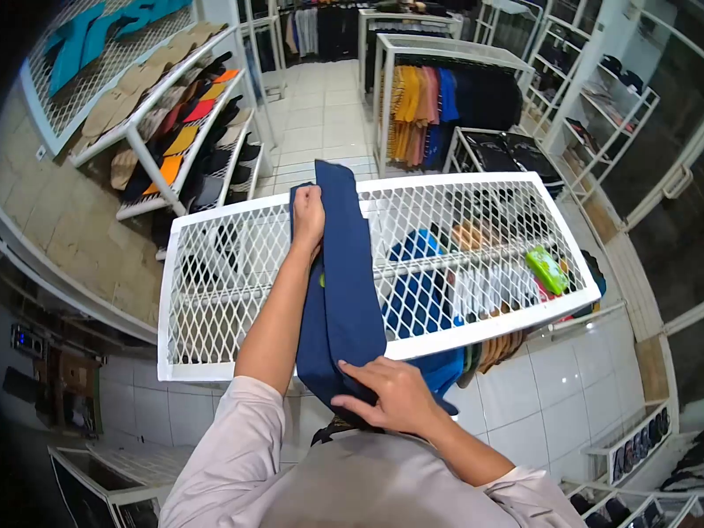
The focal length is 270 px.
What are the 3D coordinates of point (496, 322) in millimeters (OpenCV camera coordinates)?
(259, 107, 432)

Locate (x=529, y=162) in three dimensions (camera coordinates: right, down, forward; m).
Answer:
(0.963, -0.570, 1.191)

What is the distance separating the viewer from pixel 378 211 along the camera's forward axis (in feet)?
1.844

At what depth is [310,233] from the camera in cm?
42.5

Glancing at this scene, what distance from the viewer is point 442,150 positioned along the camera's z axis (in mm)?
1648

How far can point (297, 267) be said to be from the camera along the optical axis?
41.4 centimetres

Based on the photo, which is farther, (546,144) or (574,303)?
(546,144)

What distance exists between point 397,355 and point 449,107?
1.503m

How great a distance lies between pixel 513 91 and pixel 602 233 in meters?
1.417

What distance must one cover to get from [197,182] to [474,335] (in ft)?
3.388

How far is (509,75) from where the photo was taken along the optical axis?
48.41 inches

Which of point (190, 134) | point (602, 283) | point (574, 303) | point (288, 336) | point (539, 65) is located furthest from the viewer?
point (539, 65)

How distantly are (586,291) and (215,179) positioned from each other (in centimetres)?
130.2

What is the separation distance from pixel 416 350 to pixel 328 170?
36.8 centimetres

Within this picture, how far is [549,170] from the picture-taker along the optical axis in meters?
1.171

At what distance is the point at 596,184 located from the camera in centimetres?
155.6

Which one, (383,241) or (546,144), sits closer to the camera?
(383,241)

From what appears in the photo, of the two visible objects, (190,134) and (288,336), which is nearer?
(288,336)

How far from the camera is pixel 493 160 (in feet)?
3.959

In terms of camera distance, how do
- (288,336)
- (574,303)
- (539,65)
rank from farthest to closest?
(539,65) > (574,303) > (288,336)

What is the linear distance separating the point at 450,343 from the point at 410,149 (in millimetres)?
1649

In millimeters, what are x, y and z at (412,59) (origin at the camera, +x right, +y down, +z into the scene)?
(308, -1197, 1224)

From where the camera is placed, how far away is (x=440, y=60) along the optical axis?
124.2 centimetres
